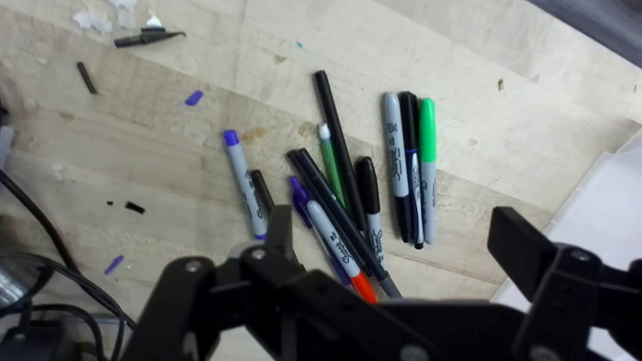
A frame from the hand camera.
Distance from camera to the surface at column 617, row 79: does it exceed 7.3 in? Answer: yes
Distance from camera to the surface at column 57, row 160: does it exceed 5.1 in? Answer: yes
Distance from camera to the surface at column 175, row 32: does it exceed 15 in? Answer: no
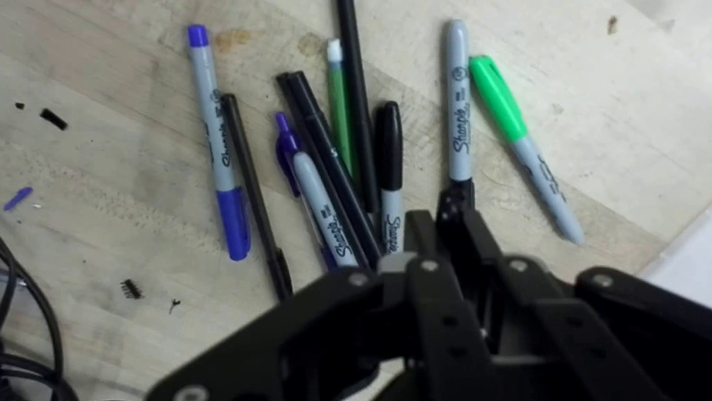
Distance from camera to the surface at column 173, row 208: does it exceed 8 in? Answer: yes
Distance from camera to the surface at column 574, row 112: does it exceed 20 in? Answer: no
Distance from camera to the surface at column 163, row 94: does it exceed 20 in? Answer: no
